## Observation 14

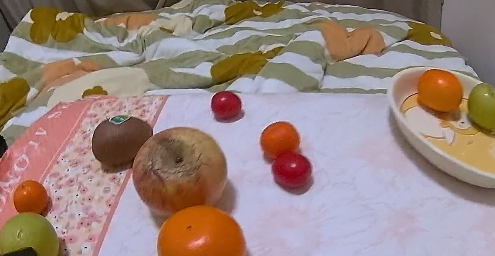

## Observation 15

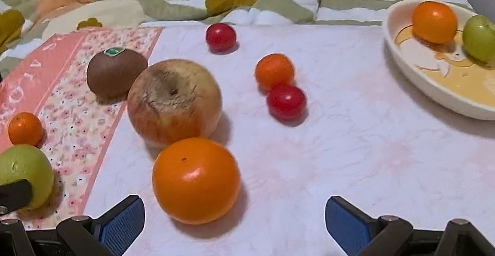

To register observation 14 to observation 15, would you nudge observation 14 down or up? up
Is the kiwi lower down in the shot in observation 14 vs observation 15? yes
